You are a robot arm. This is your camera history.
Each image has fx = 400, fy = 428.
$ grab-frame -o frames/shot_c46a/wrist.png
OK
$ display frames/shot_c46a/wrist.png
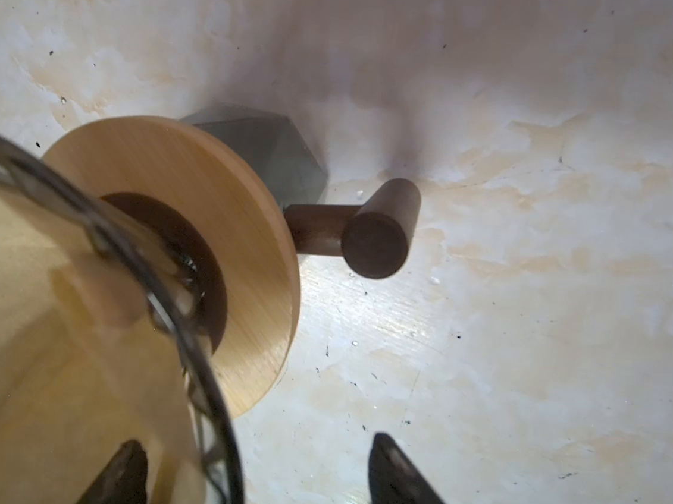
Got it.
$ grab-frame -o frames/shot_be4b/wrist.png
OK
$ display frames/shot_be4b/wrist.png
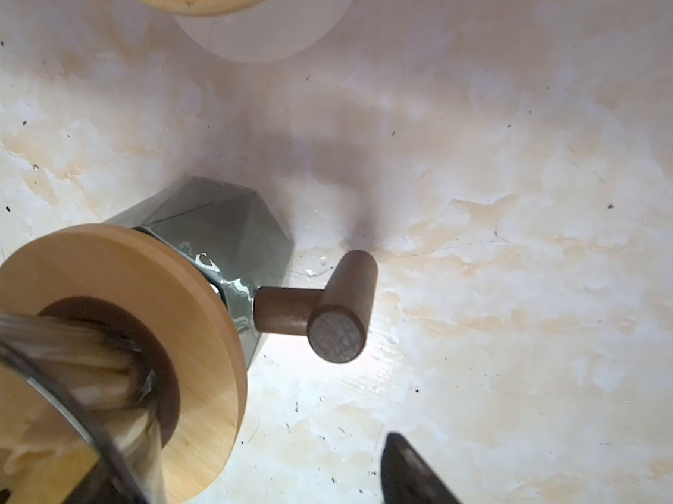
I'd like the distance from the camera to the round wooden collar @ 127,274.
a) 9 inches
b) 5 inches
b)

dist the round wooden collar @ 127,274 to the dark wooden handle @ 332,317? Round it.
3 inches

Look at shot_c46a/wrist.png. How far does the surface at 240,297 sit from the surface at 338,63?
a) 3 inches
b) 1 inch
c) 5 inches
c)

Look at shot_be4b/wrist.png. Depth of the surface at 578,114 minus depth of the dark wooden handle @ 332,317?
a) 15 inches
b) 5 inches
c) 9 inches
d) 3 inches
d)

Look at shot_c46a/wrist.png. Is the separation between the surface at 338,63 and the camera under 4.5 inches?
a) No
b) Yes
a)

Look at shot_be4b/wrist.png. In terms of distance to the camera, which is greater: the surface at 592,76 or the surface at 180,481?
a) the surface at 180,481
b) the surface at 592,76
b)

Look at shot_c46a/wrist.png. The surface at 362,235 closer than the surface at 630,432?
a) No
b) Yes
b)

